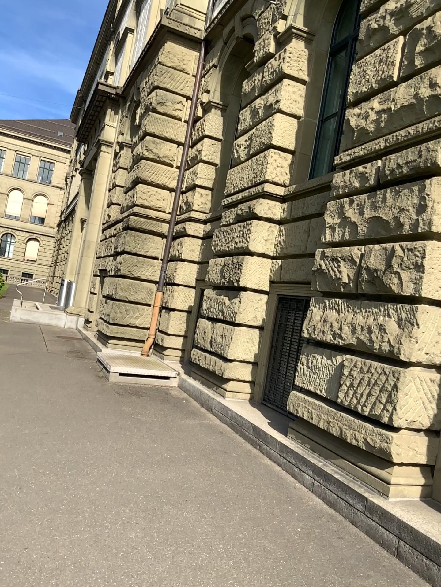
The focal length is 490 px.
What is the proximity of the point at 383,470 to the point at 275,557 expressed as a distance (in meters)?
1.25

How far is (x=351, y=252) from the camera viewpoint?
15.1 feet

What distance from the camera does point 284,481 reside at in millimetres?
4496

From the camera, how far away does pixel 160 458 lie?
4543 millimetres

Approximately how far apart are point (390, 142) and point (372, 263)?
1159 mm

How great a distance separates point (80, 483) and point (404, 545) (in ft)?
7.78

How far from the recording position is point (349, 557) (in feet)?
10.7

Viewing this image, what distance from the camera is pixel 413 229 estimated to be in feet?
13.0

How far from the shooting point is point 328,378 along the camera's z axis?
182 inches

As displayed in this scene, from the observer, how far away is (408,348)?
3.81 meters

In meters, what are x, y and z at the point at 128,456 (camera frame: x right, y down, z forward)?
(-0.83, 1.55, 4.49)

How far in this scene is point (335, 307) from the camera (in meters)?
4.70

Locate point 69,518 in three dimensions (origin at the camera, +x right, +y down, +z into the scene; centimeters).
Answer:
(-98, 151, 319)

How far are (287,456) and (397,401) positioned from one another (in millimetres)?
1458

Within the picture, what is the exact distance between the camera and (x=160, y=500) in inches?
145

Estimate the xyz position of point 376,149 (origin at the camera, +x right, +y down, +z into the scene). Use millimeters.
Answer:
(1495, -1318, 4664)
